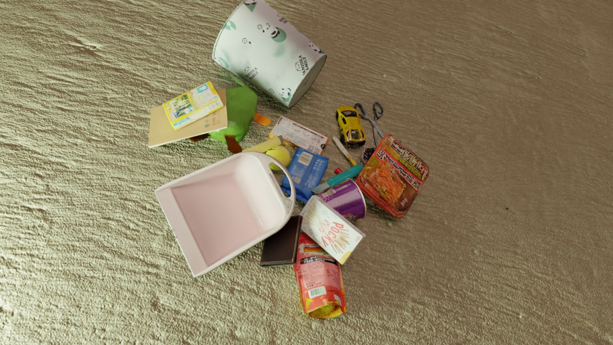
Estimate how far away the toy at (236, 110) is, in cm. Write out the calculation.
Edges: (234, 75), (192, 141)
Real size parallel to the image plane ≈ 21.0 cm
Size in pixels = √((234 - 192)² + (141 - 75)²) = 78 px
Focal length ≈ 440 px
Distance = focal length × real size / size in pixels = 440 × 21.0 / 78 = 118.5 cm
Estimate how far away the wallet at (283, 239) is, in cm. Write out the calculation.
Edges: (292, 216), (284, 265)
Real size parallel to the image plane ≈ 11.6 cm
Size in pixels = √((292 - 284)² + (265 - 216)²) = 50 px
Distance = focal length × real size / size in pixels = 440 × 11.6 / 50 = 102.1 cm
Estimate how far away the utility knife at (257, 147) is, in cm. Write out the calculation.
Edges: (227, 144), (281, 144)
Real size parallel to the image plane ≈ 14.4 cm
Size in pixels = 281 - 227 = 54 px
Distance = focal length × real size / size in pixels = 440 × 14.4 / 54 = 117.3 cm
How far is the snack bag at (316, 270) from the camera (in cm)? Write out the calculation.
Edges: (303, 232), (323, 318)
Real size parallel to the image plane ≈ 20.5 cm
Size in pixels = √((323 - 303)² + (318 - 232)²) = 88 px
Distance = focal length × real size / size in pixels = 440 × 20.5 / 88 = 102.5 cm
